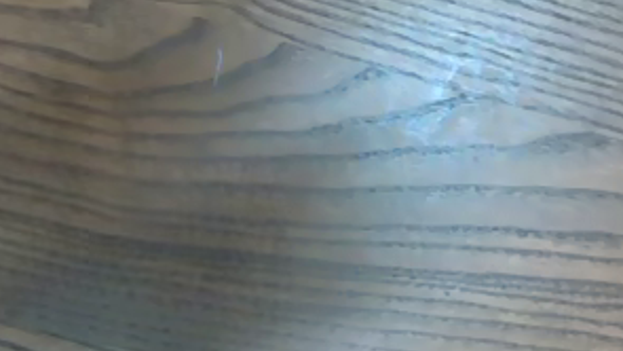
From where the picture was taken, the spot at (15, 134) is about 0.23 metres away.
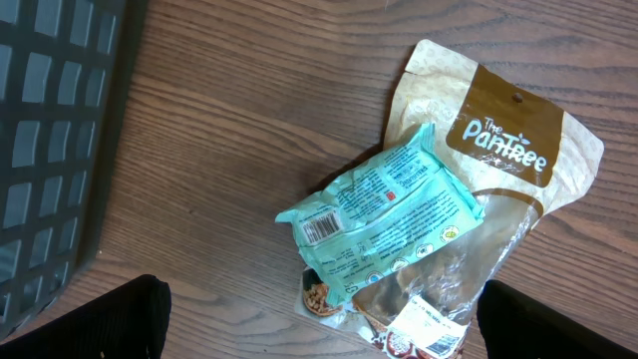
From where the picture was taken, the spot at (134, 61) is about 0.26 metres away.
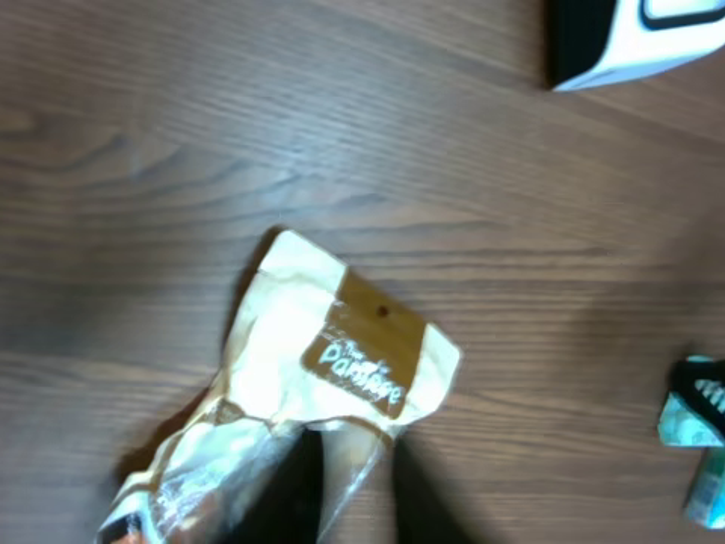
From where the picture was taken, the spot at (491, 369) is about 0.35 metres away.
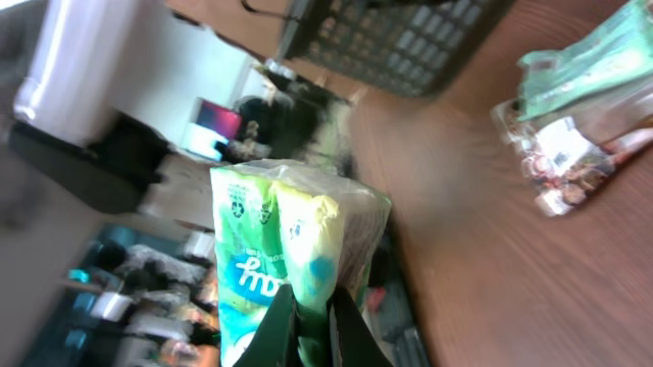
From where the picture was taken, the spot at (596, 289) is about 0.27 metres away.
